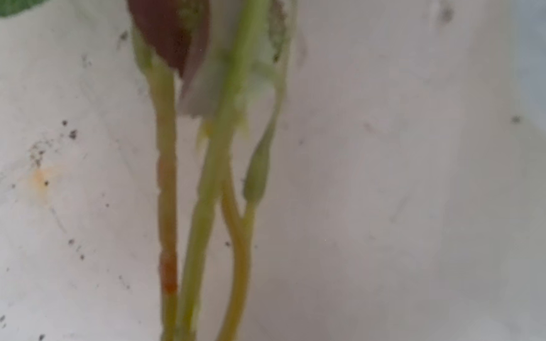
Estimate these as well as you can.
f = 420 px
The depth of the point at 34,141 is 0.107 meters.
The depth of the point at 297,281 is 0.104 meters.
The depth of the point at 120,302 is 0.111 meters.
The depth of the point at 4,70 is 0.105 meters.
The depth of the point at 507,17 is 0.093 meters.
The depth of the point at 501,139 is 0.096 meters.
